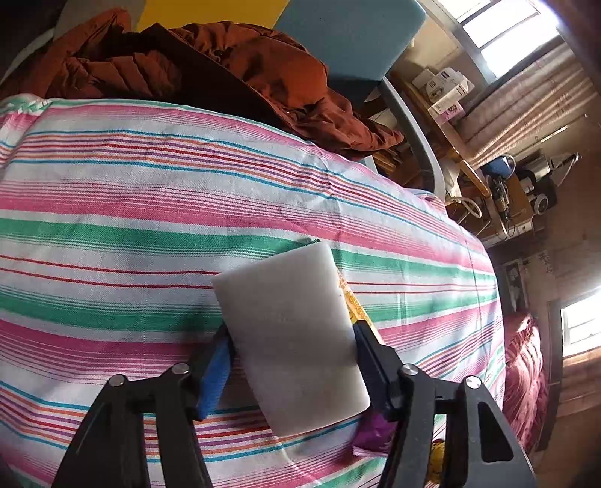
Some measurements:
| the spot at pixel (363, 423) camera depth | 13.2cm |
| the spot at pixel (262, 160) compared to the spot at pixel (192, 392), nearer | the spot at pixel (192, 392) |
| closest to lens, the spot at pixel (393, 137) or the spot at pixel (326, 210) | the spot at pixel (326, 210) |
